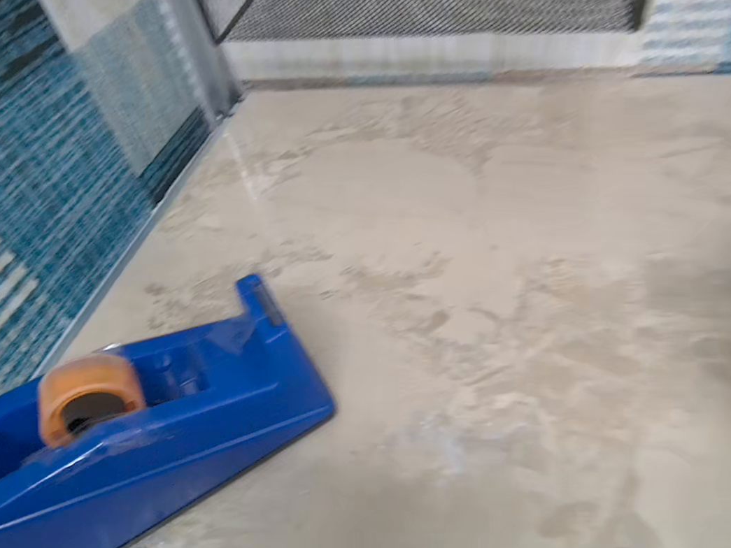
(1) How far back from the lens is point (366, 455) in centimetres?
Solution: 23 cm
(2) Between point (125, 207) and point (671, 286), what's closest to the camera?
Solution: point (671, 286)
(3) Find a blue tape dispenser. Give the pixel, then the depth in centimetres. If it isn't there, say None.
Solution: (135, 430), 19 cm
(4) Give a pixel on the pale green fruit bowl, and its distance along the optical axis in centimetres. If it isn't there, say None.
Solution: None
